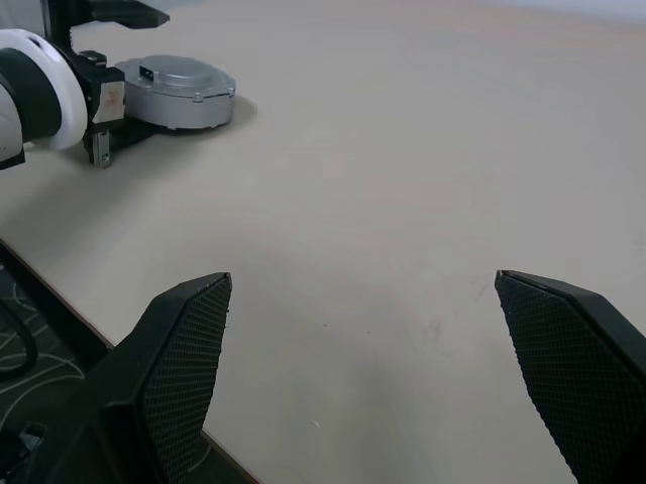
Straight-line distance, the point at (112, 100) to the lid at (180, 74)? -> approximately 6.0 cm
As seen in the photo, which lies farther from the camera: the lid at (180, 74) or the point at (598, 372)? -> the lid at (180, 74)
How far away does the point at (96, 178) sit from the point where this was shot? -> approximately 27.8 cm
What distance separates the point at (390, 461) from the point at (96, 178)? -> approximately 25.7 cm
